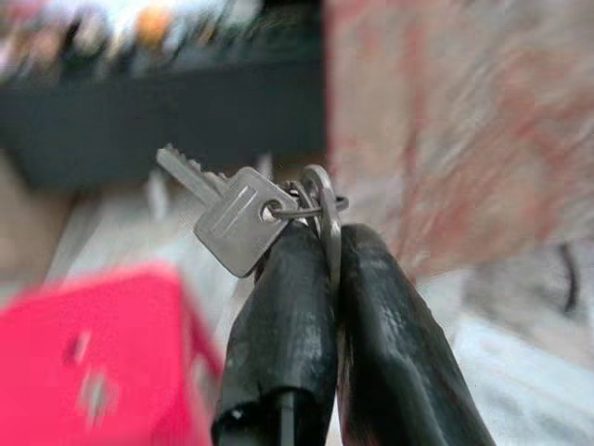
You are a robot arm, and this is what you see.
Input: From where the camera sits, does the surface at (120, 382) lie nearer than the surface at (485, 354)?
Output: Yes
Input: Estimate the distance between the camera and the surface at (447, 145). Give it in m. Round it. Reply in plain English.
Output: Close to 0.64 metres.
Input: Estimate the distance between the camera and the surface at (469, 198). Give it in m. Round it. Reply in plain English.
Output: About 0.72 metres from the camera.
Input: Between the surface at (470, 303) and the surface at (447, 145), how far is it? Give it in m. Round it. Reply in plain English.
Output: Close to 0.58 metres.
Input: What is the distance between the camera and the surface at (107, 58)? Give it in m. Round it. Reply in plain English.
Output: Its depth is about 1.09 metres.
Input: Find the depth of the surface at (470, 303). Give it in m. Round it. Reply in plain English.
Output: Approximately 1.03 metres.
